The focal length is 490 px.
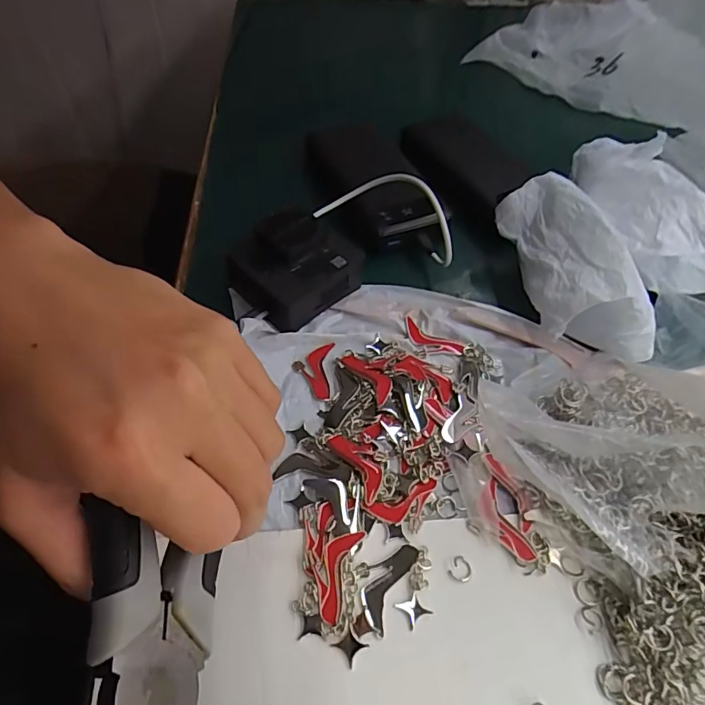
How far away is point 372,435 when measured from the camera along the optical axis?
29.6 centimetres

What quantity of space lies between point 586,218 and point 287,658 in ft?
1.055

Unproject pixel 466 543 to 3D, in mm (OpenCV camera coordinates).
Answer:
(61, 105, 267)

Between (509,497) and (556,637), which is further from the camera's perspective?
(509,497)

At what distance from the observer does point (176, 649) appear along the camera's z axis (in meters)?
0.138

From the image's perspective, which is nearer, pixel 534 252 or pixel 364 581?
pixel 364 581

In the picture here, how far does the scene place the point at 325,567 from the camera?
0.814 ft

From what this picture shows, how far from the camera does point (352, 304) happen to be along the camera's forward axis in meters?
0.364

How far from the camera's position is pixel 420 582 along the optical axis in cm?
25.1

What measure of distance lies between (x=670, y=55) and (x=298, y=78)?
40.1 centimetres

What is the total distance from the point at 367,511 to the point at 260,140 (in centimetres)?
69.7

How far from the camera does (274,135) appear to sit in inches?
31.09

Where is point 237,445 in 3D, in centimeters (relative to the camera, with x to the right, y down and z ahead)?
(-3.7, 3.0, 15.3)

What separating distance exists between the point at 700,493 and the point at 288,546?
0.218m

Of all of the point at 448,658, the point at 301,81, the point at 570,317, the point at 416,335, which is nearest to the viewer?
the point at 448,658

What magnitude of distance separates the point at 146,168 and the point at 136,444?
79.6 centimetres

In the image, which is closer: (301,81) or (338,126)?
(301,81)

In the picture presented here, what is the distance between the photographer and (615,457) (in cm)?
27.7

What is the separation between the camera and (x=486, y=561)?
0.262 metres

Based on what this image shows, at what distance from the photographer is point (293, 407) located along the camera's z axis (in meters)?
0.310

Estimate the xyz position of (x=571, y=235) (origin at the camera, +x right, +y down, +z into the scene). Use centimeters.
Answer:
(14.7, -7.8, 34.6)

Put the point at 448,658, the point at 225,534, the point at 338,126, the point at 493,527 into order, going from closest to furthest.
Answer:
the point at 225,534
the point at 448,658
the point at 493,527
the point at 338,126

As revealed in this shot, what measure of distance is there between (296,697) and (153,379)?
0.172 metres
